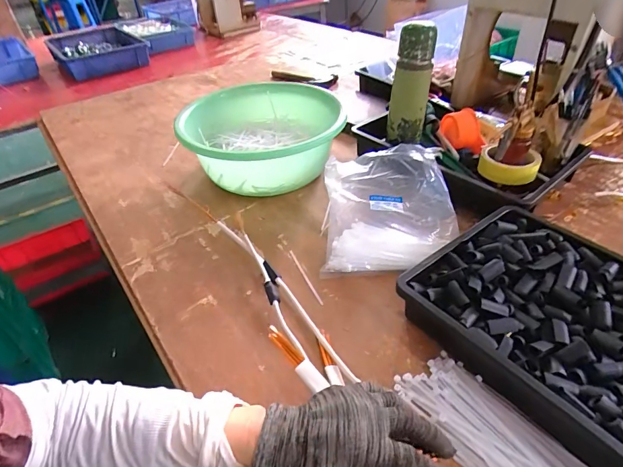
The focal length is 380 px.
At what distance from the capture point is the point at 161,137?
0.89 meters

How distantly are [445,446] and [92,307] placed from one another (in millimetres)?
1560

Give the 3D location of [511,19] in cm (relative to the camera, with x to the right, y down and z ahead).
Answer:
(123.6, -132.4, 234.9)

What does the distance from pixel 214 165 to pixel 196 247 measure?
141 millimetres

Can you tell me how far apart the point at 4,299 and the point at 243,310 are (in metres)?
1.08

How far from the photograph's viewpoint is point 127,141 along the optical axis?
89.6 cm

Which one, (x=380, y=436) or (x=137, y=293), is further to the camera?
(x=137, y=293)

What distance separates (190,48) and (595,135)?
1.39 m

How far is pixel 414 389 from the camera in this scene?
411 millimetres

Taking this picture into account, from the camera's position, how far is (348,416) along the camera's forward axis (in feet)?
1.00

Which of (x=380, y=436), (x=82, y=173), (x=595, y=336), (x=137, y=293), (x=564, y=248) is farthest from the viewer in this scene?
(x=82, y=173)

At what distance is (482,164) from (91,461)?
2.239 feet

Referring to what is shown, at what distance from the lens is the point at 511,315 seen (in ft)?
1.39

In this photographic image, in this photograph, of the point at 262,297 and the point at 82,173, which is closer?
the point at 262,297

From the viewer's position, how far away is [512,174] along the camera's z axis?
25.35 inches

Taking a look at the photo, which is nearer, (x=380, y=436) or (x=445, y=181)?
(x=380, y=436)

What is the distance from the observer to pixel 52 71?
1351mm

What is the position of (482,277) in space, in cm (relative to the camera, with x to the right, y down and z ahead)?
(20.6, 5.3, 45.7)

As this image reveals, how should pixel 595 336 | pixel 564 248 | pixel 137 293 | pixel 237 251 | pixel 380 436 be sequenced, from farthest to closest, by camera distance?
pixel 237 251, pixel 137 293, pixel 564 248, pixel 595 336, pixel 380 436

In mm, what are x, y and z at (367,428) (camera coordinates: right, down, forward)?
(44, 153, 299)

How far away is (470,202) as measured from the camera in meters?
0.62

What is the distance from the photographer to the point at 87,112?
40.97 inches

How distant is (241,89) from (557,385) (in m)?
0.76
